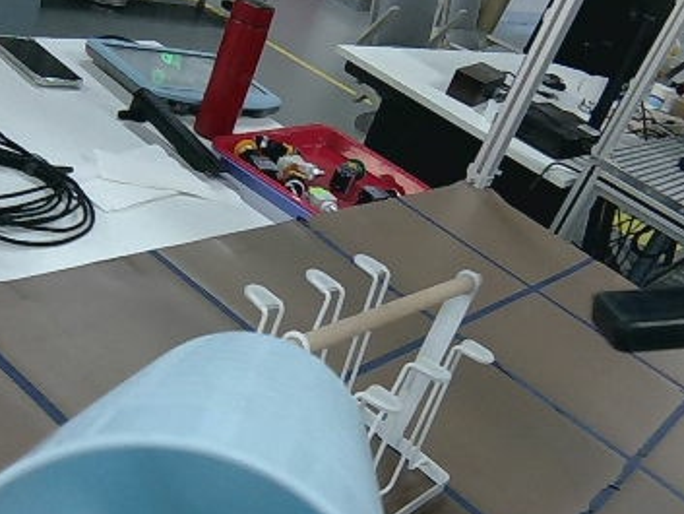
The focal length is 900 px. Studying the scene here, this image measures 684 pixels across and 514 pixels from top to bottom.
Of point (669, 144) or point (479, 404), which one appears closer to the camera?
point (479, 404)

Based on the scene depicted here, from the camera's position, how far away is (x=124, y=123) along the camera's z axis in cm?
134.1

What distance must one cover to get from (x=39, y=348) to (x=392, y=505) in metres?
0.307

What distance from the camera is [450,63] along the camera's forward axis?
2379 millimetres

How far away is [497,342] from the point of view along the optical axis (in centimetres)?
101.8

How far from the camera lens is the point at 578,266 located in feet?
4.325

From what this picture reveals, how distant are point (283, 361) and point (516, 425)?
2.386 ft

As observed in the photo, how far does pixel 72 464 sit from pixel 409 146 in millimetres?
1959

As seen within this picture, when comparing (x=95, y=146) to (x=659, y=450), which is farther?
(x=95, y=146)

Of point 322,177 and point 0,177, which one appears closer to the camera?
point 0,177

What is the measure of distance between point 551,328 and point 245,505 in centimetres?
93.7

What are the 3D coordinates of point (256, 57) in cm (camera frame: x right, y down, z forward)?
(-12.7, -29.6, 133.5)

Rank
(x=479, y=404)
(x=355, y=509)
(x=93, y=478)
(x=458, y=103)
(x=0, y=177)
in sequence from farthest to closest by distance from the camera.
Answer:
(x=458, y=103)
(x=0, y=177)
(x=479, y=404)
(x=93, y=478)
(x=355, y=509)

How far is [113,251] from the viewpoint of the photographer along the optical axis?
1.024 meters

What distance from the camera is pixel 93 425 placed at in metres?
0.154

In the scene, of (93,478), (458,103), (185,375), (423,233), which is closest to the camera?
(185,375)

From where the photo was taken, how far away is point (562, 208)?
6.000ft

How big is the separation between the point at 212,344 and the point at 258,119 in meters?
1.309

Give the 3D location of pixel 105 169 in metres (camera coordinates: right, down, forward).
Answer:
(-0.312, -0.115, 1.184)

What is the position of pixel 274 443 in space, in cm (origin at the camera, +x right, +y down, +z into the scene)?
(-1.1, 3.1, 14.9)

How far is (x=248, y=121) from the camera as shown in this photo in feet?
4.777

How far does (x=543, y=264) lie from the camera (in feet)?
4.178

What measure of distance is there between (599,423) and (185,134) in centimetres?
71.5
